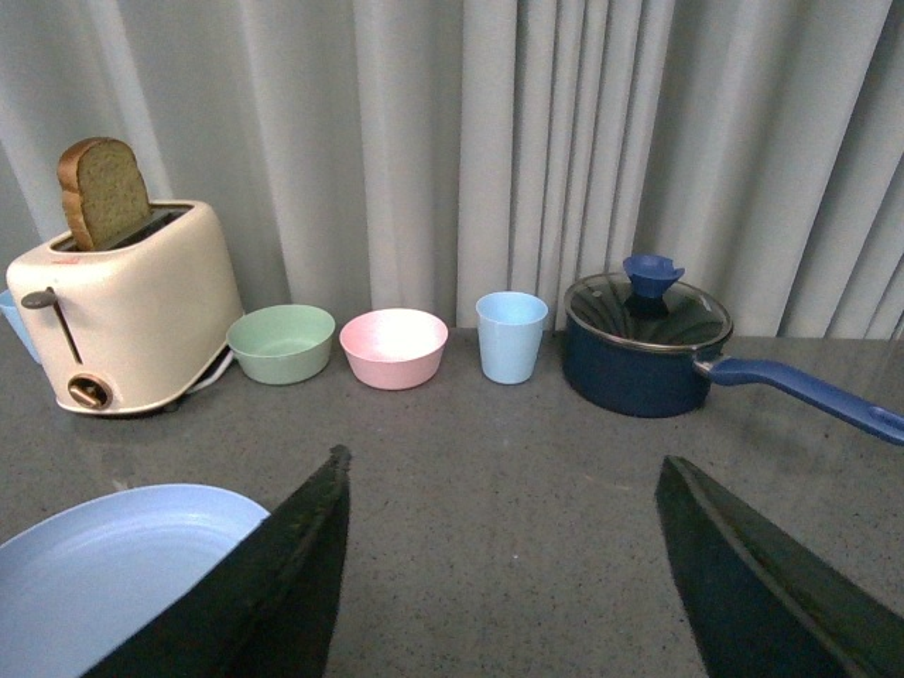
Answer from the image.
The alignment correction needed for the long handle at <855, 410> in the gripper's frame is 29.2 centimetres to the right and 18.0 centimetres down.
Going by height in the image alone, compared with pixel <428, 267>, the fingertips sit lower.
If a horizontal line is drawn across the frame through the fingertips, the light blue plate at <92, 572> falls below it.
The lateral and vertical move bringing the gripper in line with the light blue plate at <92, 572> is 25.7 centimetres to the left and 25.9 centimetres down.
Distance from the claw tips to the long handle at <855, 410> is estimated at 43.1 centimetres.
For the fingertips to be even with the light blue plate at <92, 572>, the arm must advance 17.8 centimetres.
